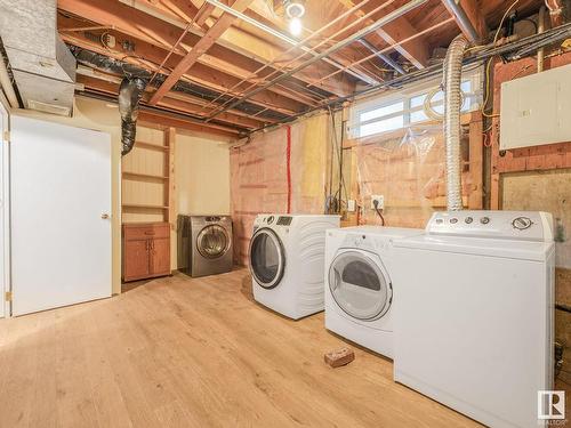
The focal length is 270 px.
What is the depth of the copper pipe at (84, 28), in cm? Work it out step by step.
Edge pixels: (61, 30), (113, 27)
True span ≈ 36.4 cm
Apparent span = sqrt((113 - 61)^2 + (30 - 27)^2) = 52 px
Distance = focal length * true span / apparent span = 270 * 36.4 / 52 = 189.0 cm
